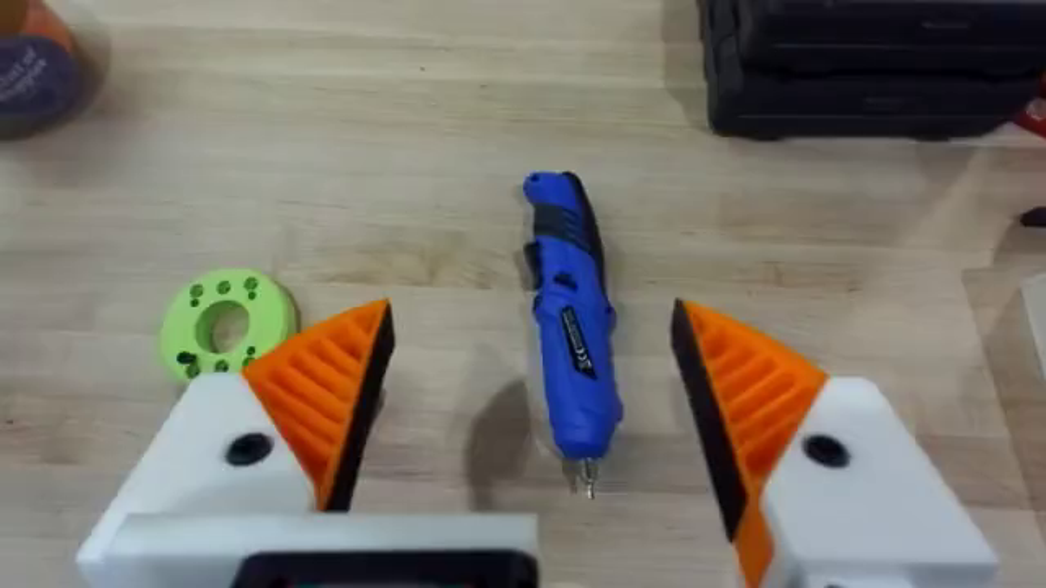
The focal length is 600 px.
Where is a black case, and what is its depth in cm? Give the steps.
Position in the image: (768, 105)
Opposite edges: (704, 61), (986, 132)
Size in pixels = √((986 − 704)² + (132 − 61)²) = 291 px
True size ≈ 22.7 cm
Depth = focal length × true size / size in pixels = 600 × 22.7 / 291 = 46.8 cm
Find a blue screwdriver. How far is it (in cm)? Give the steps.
Position in the image: (564, 250)
Opposite edges: (554, 174), (597, 475)
Size in pixels = √((597 − 554)² + (475 − 174)²) = 304 px
True size ≈ 20.9 cm
Depth = focal length × true size / size in pixels = 600 × 20.9 / 304 = 41.2 cm
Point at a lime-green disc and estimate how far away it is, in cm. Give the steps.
Position in the image: (231, 288)
Opposite edges: (163, 358), (279, 286)
Size in pixels = √((279 − 163)² + (358 − 286)²) = 137 px
True size ≈ 9.0 cm
Depth = focal length × true size / size in pixels = 600 × 9.0 / 137 = 39.4 cm
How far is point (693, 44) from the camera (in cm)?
50.9
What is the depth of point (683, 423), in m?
0.41
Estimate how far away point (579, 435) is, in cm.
36.9
